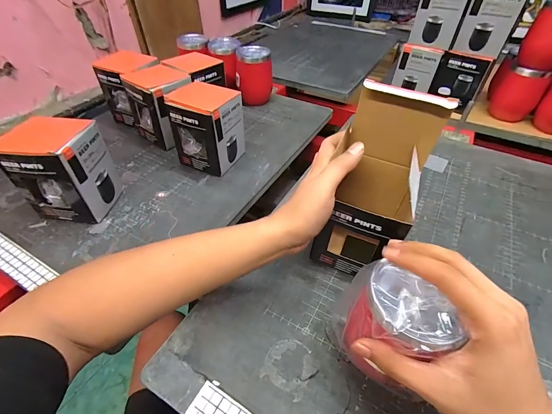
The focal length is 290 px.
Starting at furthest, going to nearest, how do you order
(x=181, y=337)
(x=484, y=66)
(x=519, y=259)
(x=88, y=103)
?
(x=88, y=103) > (x=484, y=66) > (x=519, y=259) > (x=181, y=337)

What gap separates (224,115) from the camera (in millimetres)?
464

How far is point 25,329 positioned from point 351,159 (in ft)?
1.039

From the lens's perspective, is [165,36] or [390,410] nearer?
[390,410]

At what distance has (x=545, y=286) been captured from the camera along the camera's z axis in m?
0.367

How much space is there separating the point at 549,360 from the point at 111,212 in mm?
576

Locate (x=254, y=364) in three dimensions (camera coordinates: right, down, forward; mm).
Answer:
(-22, 162, 298)

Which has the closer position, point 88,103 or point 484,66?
point 484,66

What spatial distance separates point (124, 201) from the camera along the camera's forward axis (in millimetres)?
465

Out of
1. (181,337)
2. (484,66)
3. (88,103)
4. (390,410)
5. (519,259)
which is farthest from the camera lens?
(88,103)

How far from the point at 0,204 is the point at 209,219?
0.331m

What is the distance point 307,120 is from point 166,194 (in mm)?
362

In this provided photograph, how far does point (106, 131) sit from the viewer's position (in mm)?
584

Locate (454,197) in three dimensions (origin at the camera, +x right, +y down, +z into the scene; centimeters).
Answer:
(29.6, -1.6, 48.4)

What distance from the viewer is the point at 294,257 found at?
0.393m

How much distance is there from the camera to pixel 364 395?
11.03 inches

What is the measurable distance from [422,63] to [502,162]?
28.4 centimetres

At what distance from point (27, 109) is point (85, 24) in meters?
0.322

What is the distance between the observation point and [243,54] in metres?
0.652

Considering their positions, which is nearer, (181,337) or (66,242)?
(181,337)

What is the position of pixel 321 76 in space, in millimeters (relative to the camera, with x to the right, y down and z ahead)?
(134, -383, 854)

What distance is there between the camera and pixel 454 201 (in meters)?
0.476

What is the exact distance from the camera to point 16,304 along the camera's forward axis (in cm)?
26.4
